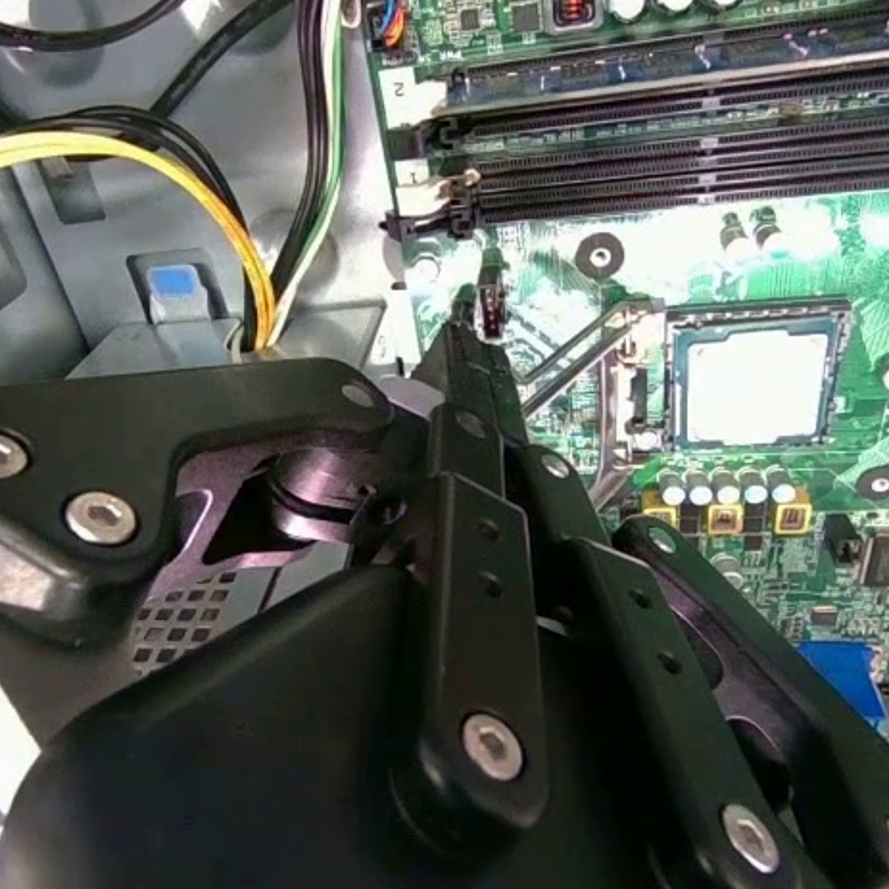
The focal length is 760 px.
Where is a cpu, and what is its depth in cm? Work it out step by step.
Pixel: (753, 384)
Edge pixels: (672, 384), (831, 376)
Size in pixels = √((831 - 672)² + (384 - 376)²) = 159 px
Real size ≈ 3.9 cm
Distance from the camera = focal length × real size / size in pixels = 760 × 3.9 / 159 = 18.6 cm
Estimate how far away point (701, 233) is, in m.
0.179
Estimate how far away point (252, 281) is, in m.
0.174
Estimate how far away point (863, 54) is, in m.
0.126
